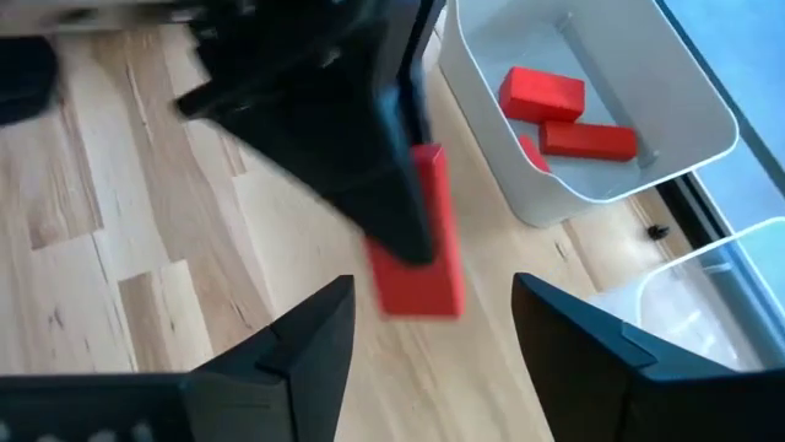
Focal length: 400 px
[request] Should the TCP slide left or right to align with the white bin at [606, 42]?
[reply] Right
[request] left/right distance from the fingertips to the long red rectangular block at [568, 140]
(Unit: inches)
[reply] Right 4.8 in
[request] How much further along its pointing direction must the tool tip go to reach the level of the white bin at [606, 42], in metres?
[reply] 0.262 m
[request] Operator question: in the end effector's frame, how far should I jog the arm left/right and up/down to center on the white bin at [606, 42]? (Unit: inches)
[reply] Right 6.3 in, then up 3.1 in
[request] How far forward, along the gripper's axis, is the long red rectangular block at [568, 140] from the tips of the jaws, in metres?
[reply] 0.223 m
